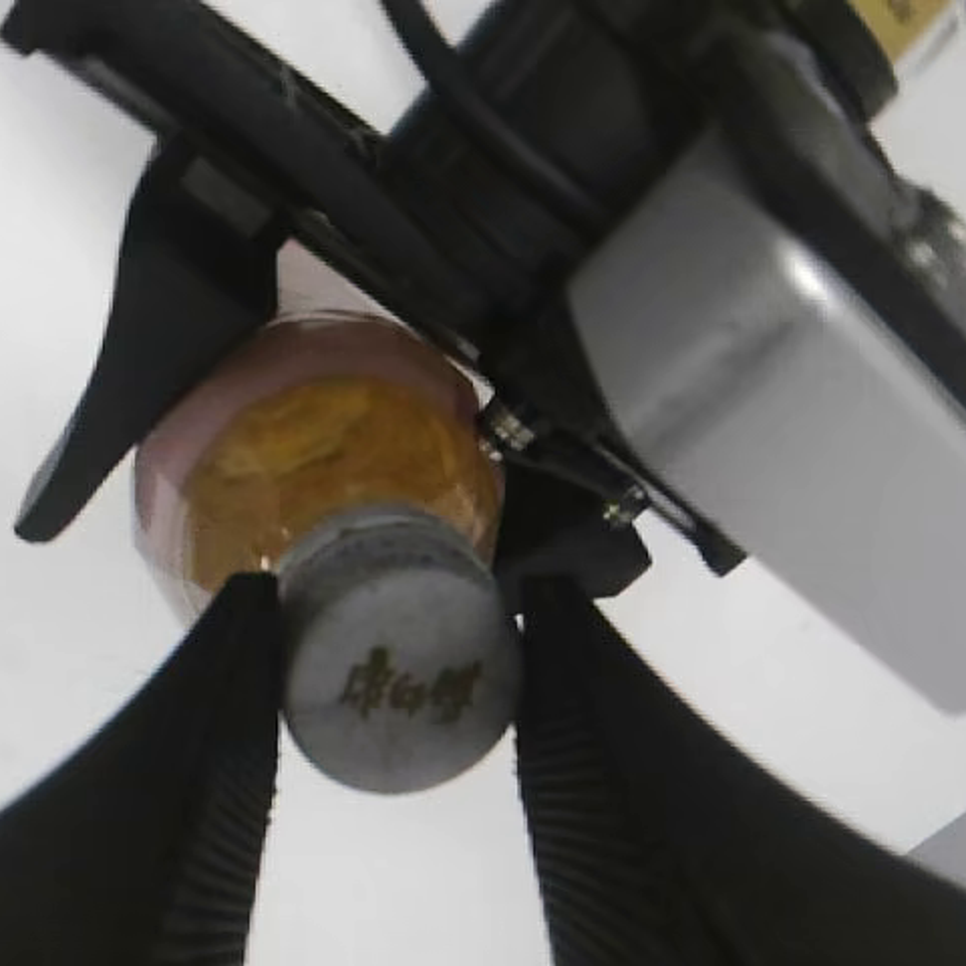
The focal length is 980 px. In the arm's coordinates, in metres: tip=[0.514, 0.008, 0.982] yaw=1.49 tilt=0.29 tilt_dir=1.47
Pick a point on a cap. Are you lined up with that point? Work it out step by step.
Cap: pixel (399, 675)
Where the gripper would land: (403, 653)
Offset right in the image ≈ -0.002 m
Offset up in the image ≈ 0.002 m
Image right, in the arm's axes = (cos(yaw), sin(yaw)) = (cos(1.49), sin(1.49)) = (0.081, 0.997)
Image up, in the arm's axes = (-sin(yaw), cos(yaw)) = (-0.997, 0.081)
Move = offset right · image right + offset up · image up = -0.002 · (0.081, 0.997) + 0.002 · (-0.997, 0.081) = (-0.002, -0.002) m
Target = tip + move = (0.514, 0.008) + (-0.002, -0.002) = (0.512, 0.006) m
Distance to move = √((-0.002)² + (-0.002)²) = 0.003 m
Lined up (within 0.02 m)? 0.003 < 0.02, so yes
